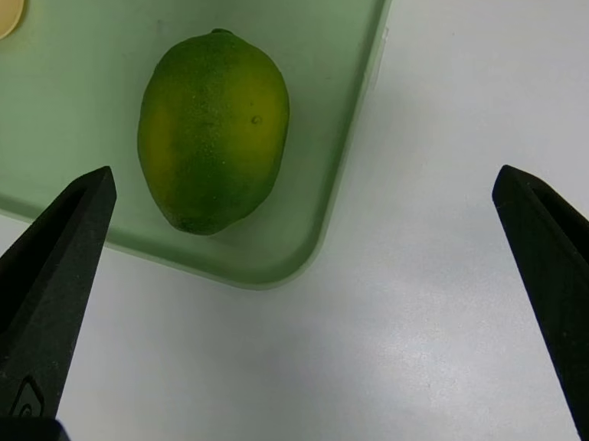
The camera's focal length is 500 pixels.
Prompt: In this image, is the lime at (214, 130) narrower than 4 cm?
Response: no

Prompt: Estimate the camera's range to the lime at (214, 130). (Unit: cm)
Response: About 18.5 cm.

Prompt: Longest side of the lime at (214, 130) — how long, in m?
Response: About 0.082 m, I think.

